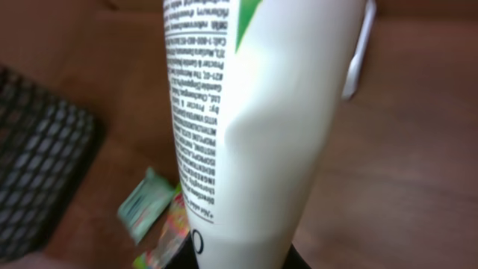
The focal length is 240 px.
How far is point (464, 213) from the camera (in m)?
0.285
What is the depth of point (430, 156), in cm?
31.6
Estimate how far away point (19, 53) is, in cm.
78.3
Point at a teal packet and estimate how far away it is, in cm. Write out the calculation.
Position in the image: (145, 205)
Edge pixels: (127, 228), (164, 178)
Size in the image = √((164 - 127)² + (228 - 178)²) = 62 px
True size ≈ 11.0 cm
Depth = focal length · true size / size in the image = 240 · 11.0 / 62 = 42.6 cm
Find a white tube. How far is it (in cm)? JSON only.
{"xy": [259, 52], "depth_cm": 5.4}
